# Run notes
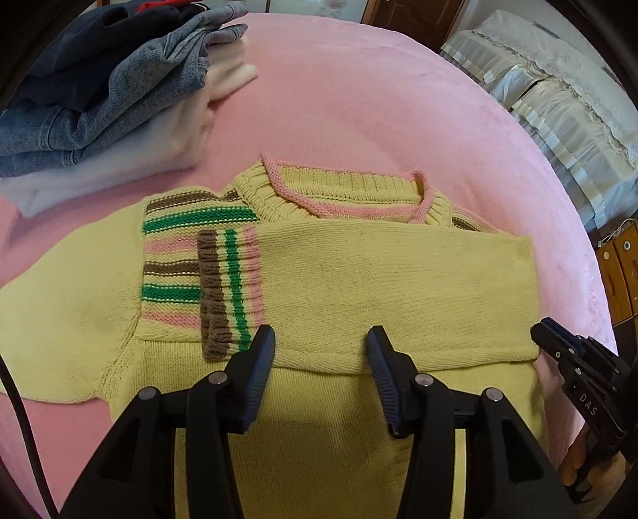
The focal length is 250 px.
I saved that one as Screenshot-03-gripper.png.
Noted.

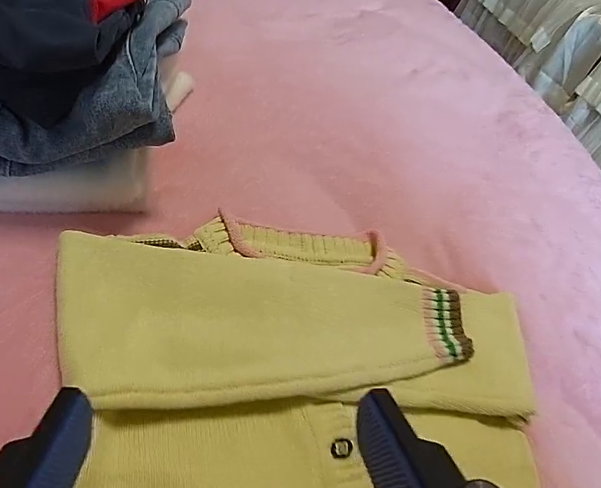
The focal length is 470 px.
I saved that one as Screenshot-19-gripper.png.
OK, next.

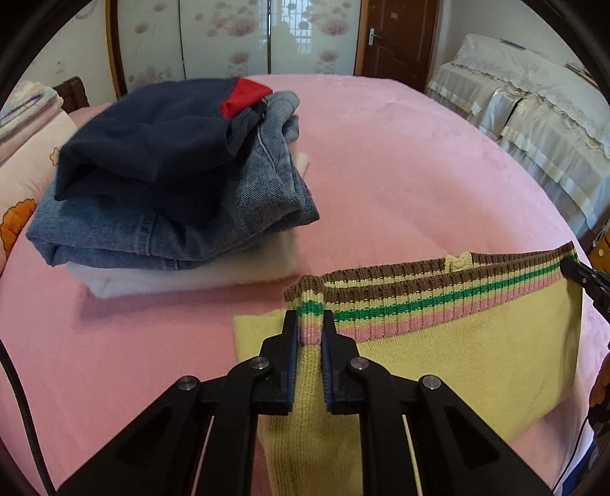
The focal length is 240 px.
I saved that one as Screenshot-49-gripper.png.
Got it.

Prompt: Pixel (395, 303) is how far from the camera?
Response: Roughly 123mm.

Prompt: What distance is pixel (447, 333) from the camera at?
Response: Roughly 120mm.

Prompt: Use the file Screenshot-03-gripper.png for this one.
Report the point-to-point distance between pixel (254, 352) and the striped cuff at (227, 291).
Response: Roughly 36mm.

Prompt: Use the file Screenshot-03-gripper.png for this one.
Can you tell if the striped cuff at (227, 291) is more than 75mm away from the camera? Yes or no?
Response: Yes.

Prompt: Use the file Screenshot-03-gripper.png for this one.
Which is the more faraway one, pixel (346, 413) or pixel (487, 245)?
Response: Pixel (487, 245).

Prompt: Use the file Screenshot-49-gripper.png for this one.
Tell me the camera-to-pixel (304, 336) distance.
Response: Roughly 106mm.

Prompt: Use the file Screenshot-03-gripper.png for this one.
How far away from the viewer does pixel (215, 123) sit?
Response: Roughly 186mm.

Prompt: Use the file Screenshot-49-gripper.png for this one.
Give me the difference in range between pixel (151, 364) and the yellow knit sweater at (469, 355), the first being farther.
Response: Roughly 40mm.

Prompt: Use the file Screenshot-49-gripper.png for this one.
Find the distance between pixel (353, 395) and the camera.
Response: Roughly 62mm.

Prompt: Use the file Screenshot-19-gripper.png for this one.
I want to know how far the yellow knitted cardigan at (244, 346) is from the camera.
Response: Roughly 272mm.

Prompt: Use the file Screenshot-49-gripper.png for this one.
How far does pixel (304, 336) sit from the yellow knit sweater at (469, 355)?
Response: Roughly 107mm.

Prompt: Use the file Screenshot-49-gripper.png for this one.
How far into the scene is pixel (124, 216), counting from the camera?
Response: Roughly 122mm.

